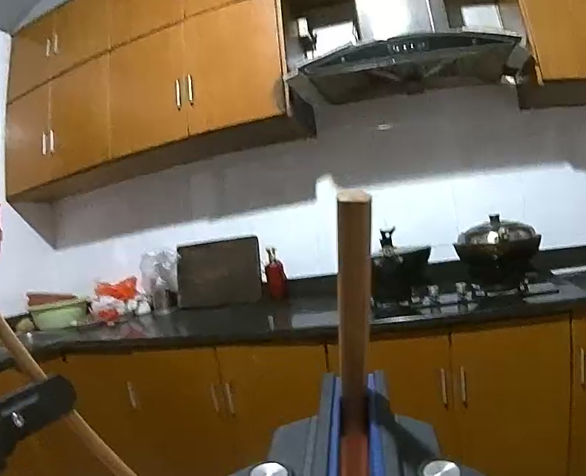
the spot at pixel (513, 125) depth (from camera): 1.72m
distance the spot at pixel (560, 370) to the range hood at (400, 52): 1.16m
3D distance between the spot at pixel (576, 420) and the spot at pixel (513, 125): 1.21m
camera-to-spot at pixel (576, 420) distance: 1.14m
